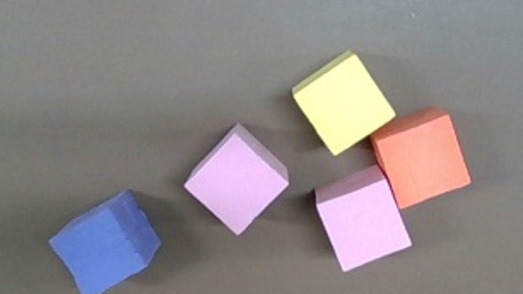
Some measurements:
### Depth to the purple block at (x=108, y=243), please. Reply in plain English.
The z-distance from the camera to the purple block at (x=108, y=243) is 52.8 cm.

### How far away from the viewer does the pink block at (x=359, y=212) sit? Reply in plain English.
In this image, the depth of the pink block at (x=359, y=212) is roughly 52.5 cm.

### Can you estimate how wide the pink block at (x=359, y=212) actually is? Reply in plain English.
To fit around the pink block at (x=359, y=212), the fingers should spread 6.0 cm.

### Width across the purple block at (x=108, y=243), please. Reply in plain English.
The physical width of the purple block at (x=108, y=243) comes out to 7.5 cm.

